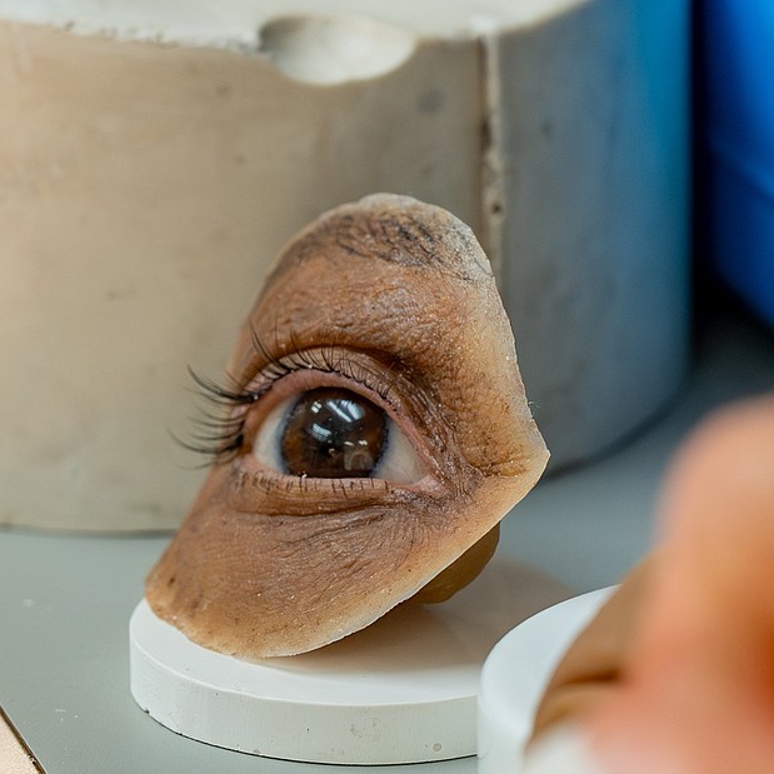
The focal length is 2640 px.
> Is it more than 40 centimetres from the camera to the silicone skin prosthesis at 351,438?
no
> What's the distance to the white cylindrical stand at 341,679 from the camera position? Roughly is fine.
31 centimetres
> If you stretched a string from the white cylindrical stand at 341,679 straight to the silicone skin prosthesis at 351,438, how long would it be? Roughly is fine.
3 centimetres
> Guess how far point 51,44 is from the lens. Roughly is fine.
34 centimetres
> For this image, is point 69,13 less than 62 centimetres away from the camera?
yes
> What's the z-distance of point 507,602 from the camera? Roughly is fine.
32 centimetres
